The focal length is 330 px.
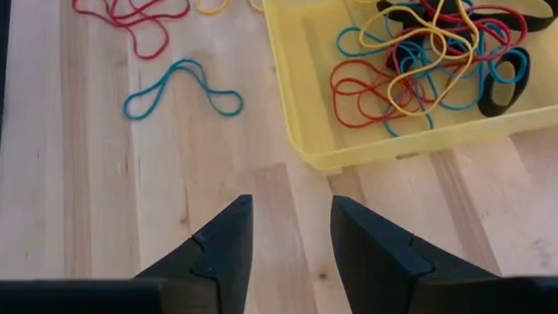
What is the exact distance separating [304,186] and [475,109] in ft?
0.489

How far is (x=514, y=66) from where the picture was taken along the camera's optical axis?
260 millimetres

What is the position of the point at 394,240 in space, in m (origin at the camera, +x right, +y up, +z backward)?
(0.026, -0.019, -0.075)

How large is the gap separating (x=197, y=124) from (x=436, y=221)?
21.1 centimetres

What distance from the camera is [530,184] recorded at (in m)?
0.250

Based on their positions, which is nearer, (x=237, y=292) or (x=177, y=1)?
(x=237, y=292)

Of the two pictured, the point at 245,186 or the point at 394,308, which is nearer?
the point at 394,308

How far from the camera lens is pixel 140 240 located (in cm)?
27.3

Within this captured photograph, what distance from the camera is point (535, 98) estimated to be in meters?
0.266

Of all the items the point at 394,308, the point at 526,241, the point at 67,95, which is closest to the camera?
the point at 394,308

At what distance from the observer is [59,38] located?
0.347 meters

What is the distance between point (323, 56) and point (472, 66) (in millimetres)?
122

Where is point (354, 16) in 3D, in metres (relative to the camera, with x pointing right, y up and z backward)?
(0.069, 0.130, -0.309)

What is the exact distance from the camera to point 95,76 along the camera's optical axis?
1.074 ft

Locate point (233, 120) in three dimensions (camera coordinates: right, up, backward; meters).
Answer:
(-0.041, 0.033, -0.294)

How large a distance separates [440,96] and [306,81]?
109mm

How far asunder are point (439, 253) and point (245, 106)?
0.244 meters

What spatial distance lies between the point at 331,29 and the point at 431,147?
140mm

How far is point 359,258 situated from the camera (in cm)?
8.4

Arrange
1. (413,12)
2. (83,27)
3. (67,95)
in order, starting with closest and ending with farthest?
(413,12) → (67,95) → (83,27)

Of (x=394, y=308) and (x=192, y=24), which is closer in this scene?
(x=394, y=308)

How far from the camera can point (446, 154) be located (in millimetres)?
264

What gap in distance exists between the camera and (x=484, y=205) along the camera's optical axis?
0.250m
